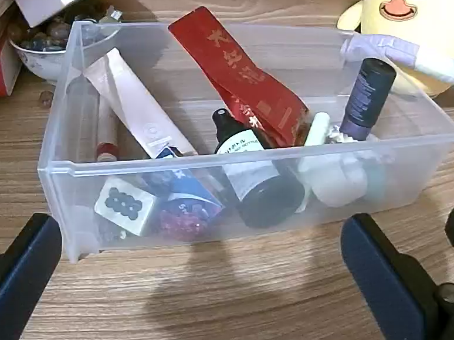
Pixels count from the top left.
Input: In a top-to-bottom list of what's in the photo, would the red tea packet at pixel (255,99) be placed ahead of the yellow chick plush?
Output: no
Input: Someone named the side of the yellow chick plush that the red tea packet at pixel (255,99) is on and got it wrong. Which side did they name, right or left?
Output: right
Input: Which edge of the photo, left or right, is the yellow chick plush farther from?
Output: left
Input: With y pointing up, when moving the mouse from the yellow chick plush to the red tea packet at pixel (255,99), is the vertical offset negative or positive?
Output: negative
